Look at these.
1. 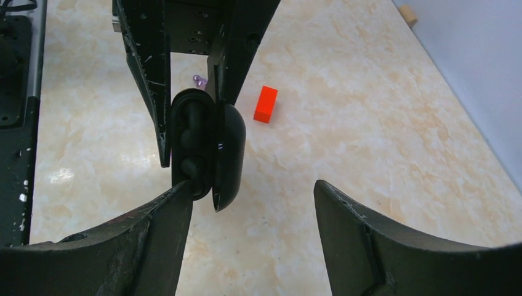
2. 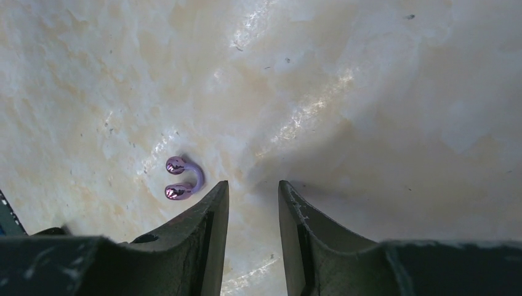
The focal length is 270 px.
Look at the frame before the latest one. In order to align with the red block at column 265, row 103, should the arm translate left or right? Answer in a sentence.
The lateral correction needed for the red block at column 265, row 103 is to the right.
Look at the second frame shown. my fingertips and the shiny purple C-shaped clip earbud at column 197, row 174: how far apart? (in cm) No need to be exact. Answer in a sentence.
Measured from the fingertips, the shiny purple C-shaped clip earbud at column 197, row 174 is 5 centimetres away.
